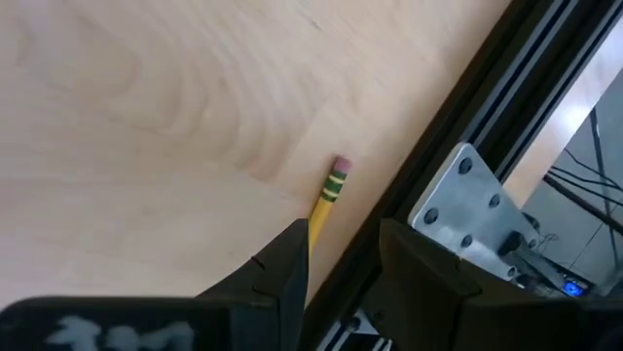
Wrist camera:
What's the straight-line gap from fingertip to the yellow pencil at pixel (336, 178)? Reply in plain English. The yellow pencil at pixel (336, 178) is 41 mm away.
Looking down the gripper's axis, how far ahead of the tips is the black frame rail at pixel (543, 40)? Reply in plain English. Roughly 91 mm.
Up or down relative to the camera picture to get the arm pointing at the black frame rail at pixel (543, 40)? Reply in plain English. Nudge it up.
